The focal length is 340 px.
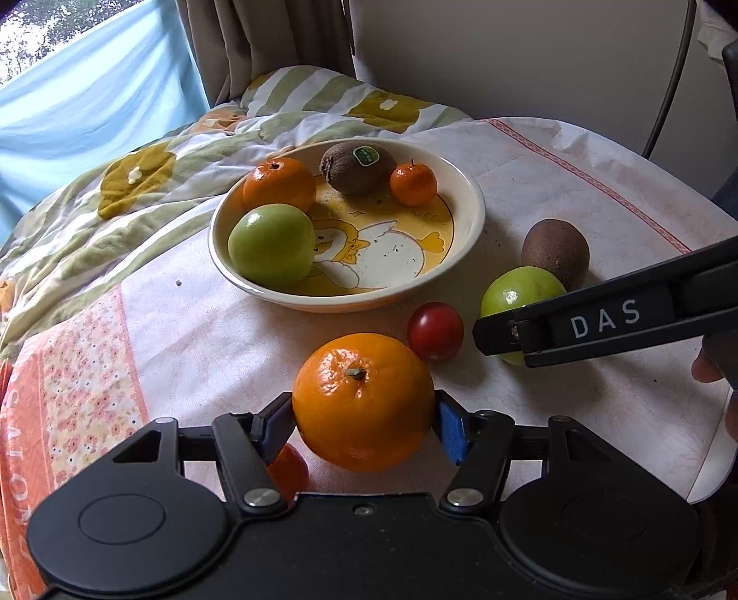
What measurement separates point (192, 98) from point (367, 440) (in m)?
1.49

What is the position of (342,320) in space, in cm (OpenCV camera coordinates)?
(-1.3, 0.0, 21.0)

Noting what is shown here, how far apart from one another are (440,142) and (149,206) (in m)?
0.63

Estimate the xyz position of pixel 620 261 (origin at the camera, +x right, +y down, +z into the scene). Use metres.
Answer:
(0.212, -0.049, 0.223)

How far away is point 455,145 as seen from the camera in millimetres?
336

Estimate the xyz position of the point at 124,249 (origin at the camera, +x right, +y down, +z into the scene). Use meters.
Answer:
(-0.493, -0.147, 0.574)

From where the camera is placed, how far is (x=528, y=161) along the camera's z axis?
1.028 ft

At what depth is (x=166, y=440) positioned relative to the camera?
0.262 feet

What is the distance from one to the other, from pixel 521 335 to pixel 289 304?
118 millimetres

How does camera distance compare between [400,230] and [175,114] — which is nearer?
[400,230]

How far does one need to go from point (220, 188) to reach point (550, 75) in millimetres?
844

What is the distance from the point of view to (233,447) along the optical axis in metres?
0.08

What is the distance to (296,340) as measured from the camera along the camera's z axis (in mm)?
205

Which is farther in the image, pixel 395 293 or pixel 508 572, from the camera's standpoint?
pixel 395 293

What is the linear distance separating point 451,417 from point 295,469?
7.3 centimetres

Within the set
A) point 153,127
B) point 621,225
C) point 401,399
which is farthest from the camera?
point 153,127

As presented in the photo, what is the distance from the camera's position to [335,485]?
153 millimetres

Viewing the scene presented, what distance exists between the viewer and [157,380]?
19.5 cm

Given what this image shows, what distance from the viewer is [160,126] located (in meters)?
1.03

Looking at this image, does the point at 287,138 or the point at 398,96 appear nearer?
the point at 287,138

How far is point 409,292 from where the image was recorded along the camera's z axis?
18.0 cm

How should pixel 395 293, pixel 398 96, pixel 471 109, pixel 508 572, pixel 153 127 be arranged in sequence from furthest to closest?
pixel 153 127
pixel 471 109
pixel 398 96
pixel 395 293
pixel 508 572

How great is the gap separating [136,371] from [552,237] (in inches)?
11.54
